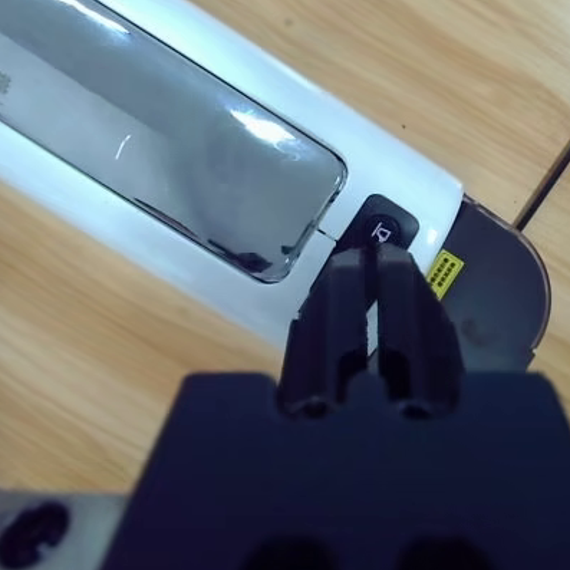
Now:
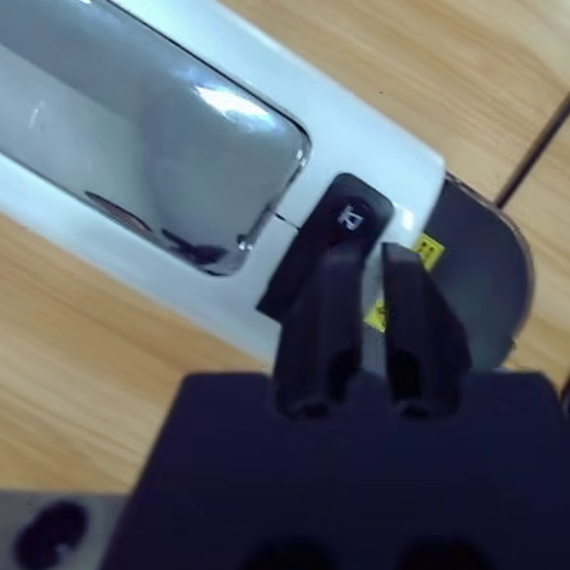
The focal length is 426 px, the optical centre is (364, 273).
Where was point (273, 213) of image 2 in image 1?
[315, 228]
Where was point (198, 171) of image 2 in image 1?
[253, 193]
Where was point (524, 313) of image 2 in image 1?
[541, 328]
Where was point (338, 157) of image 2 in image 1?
[370, 181]
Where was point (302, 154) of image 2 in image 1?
[340, 179]
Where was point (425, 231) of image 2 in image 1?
[445, 247]
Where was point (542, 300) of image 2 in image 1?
[561, 320]
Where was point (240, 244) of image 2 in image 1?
[286, 255]
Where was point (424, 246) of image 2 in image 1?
[445, 261]
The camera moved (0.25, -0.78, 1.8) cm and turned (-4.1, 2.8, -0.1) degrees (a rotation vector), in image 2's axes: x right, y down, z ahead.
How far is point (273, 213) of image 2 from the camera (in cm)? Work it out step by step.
Match in image 1: (315, 228)
Lens distortion: small
Corrected for the turn = (315, 228) rotated by (4.1, -2.8, 0.1) degrees = (293, 196)
Parallax in x = 293 - 273 = 20 px
Pixels from centre = 293 - 364 = -71 px
Depth = (focal length * move right - pixels from centre * move ahead) / parallax = (426 * 0.25 - (-71) * 1.8) / 20 = (106.5 - (-127.8)) / 20 = 234.3 / 20 = 11.7 cm
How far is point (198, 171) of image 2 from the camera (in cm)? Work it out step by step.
Match in image 1: (253, 193)
Lens distortion: small
Corrected for the turn = (253, 193) rotated by (4.1, -2.8, 0.1) degrees = (229, 159)
Parallax in x = 229 - 198 = 31 px
Pixels from centre = 229 - 364 = -135 px
Depth = (focal length * move right - pixels from centre * move ahead) / parallax = (426 * 0.25 - (-135) * 1.8) / 31 = (106.5 - (-243)) / 31 = 349.5 / 31 = 11.3 cm
